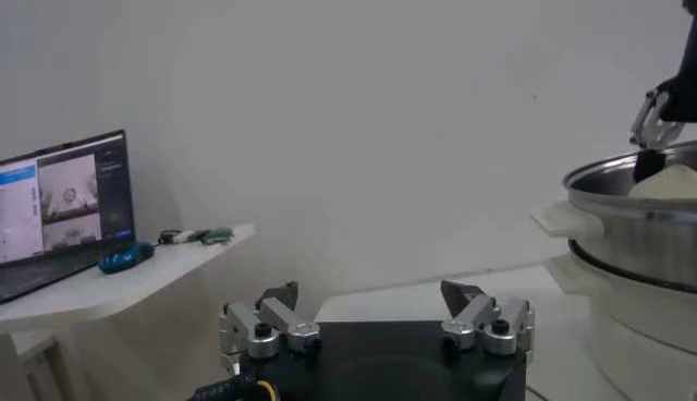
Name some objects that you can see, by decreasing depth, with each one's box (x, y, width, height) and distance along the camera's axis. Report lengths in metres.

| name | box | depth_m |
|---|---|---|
| laptop | [0, 131, 135, 172] | 0.743 |
| green small object | [200, 228, 34, 17] | 0.591 |
| blue computer mouse | [98, 242, 57, 32] | 0.507 |
| white electric cooker | [547, 254, 150, 147] | 0.313 |
| stainless steel steamer pot | [533, 142, 164, 151] | 0.282 |

